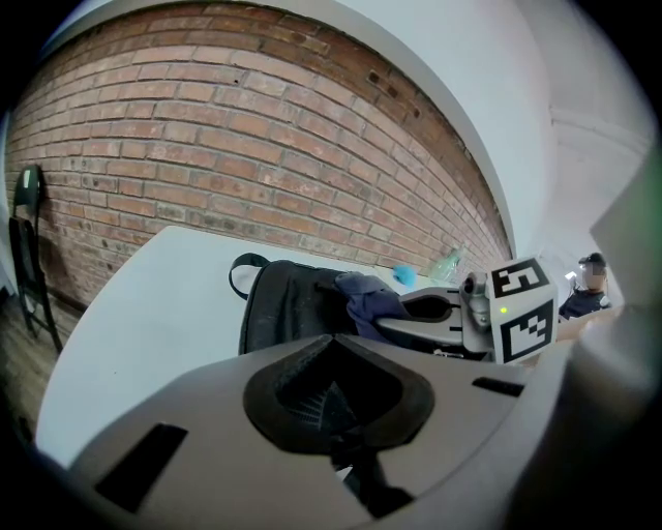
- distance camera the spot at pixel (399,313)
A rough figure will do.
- About 7 inches.
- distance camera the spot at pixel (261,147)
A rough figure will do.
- About 14 inches.
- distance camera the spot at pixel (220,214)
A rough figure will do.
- About 16 inches.
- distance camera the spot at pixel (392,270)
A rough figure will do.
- About 29 inches.
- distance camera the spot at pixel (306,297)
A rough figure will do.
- About 8 inches.
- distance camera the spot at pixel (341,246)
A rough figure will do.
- About 24 inches.
